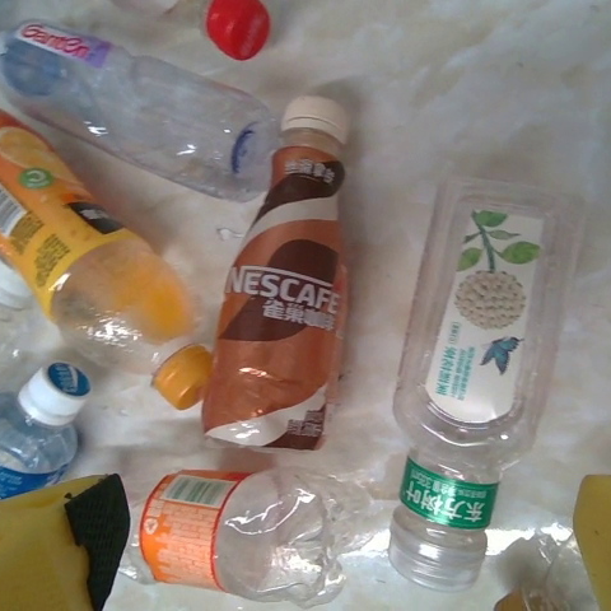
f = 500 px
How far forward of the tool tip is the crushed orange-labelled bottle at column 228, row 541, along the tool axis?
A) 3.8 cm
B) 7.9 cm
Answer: B
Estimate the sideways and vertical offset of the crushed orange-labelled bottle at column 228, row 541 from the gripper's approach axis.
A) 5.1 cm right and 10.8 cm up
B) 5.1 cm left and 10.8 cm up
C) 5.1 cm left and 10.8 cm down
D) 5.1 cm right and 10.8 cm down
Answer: C
